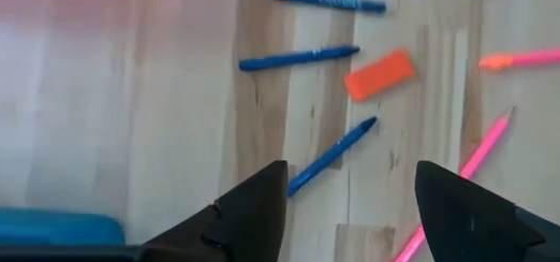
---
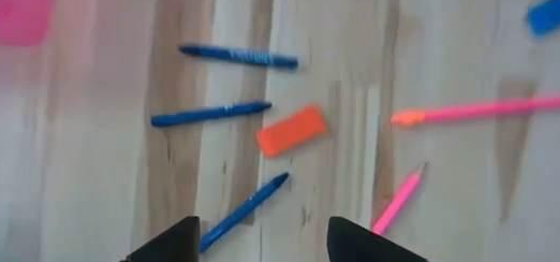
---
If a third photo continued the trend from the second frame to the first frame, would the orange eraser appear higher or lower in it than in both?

higher

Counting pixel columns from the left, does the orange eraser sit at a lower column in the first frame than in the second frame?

no

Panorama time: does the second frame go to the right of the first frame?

yes

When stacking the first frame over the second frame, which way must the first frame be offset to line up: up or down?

down

